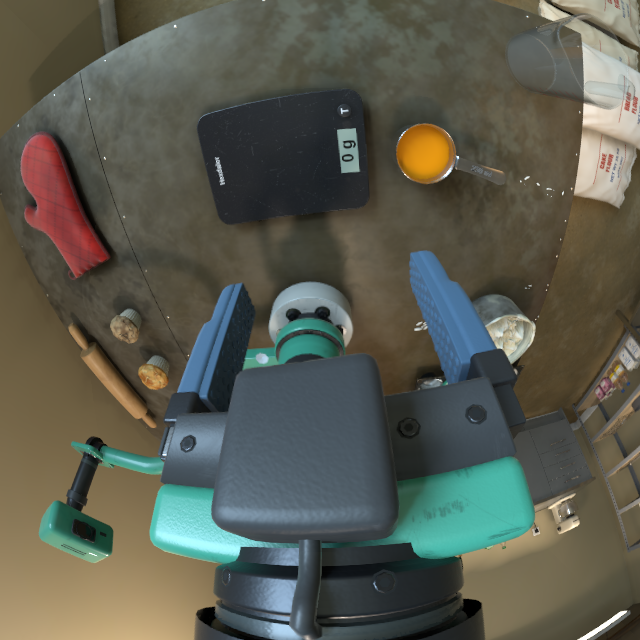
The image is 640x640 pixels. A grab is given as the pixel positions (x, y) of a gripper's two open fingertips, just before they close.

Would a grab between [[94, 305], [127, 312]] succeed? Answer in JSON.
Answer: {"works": false, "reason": "finger_hits_object"}

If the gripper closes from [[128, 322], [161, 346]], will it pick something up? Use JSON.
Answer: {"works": false, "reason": "finger_hits_object"}

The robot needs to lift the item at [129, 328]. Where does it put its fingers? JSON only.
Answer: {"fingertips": [[112, 311], [144, 336]]}

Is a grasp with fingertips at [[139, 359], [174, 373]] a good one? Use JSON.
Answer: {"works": false, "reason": "slips"}

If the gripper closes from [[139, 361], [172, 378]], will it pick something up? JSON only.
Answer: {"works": true}

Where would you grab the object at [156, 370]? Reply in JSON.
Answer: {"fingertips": [[138, 363], [172, 379]]}

